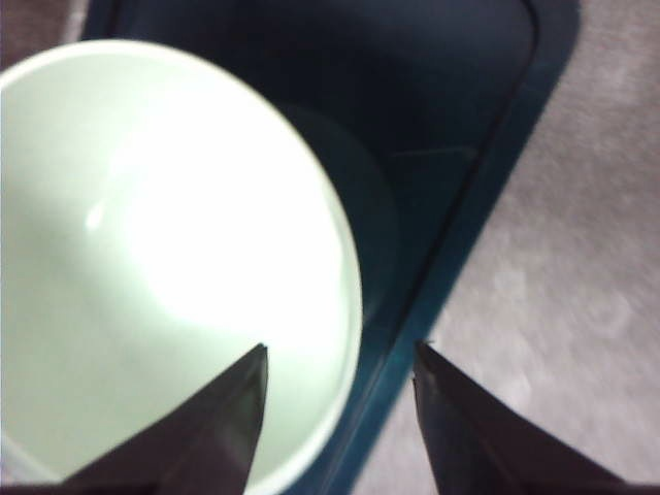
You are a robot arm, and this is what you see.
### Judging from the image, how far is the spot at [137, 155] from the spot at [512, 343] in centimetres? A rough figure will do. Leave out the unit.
14

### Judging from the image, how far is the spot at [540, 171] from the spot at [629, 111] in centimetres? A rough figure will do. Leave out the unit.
3

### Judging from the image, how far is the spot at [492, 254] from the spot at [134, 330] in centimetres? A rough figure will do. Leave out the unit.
13

